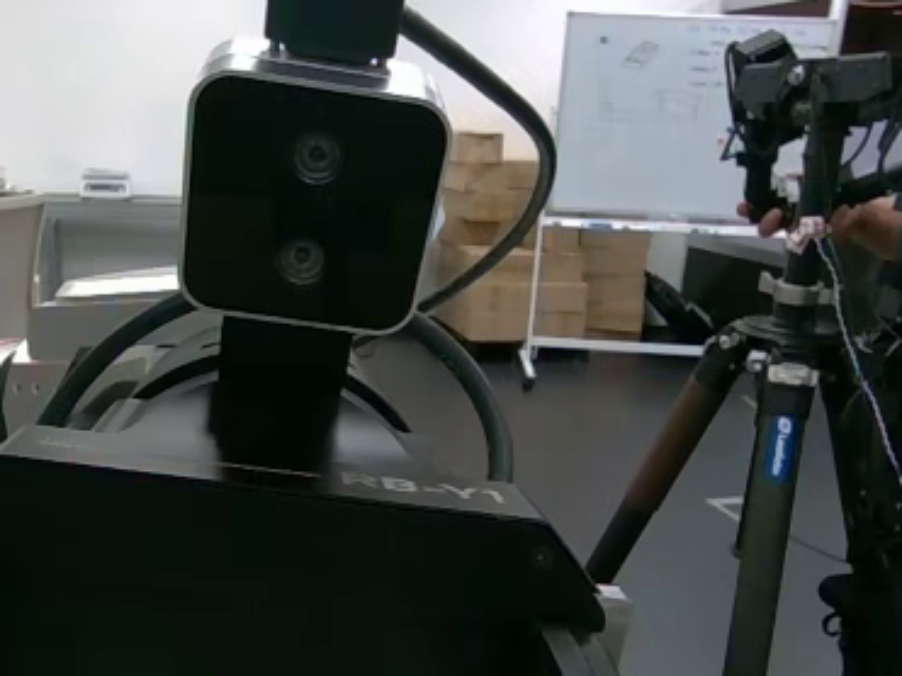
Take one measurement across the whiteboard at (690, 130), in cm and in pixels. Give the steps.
True size: about 84.8 cm
Edge pixels: (684, 219), (699, 16)
Size in the image = sqrt((699 - 684)^2 + (219 - 16)^2) = 204 px
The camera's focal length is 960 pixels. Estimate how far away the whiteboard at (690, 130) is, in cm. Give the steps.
Depth = focal length * true size / size in the image = 960 * 84.8 / 204 = 399.1 cm
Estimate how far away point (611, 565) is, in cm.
116.9
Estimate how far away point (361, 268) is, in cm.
16.7
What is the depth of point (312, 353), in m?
0.205
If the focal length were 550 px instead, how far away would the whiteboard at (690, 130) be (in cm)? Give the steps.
Depth = focal length * true size / size in the image = 550 * 84.8 / 204 = 228.6 cm
